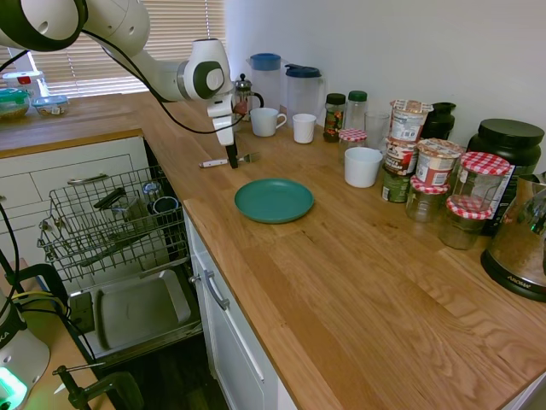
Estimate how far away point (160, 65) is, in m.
0.806
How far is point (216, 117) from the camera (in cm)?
87.2
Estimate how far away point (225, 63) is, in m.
0.854
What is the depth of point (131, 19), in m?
0.571
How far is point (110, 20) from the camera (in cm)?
54.8
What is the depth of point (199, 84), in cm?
77.2
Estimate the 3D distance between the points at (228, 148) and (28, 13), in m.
0.570
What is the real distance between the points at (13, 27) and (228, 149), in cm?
57.4
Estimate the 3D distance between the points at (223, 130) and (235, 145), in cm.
17.6
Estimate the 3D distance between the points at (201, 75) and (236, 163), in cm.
28.6
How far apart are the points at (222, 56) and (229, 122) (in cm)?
16.3
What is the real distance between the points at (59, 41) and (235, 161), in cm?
57.1
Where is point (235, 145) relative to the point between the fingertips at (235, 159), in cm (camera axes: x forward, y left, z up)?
1.7, -0.1, 4.6
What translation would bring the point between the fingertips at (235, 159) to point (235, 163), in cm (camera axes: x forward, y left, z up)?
-4.6, -0.8, -1.9
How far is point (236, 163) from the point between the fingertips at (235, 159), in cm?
5.1
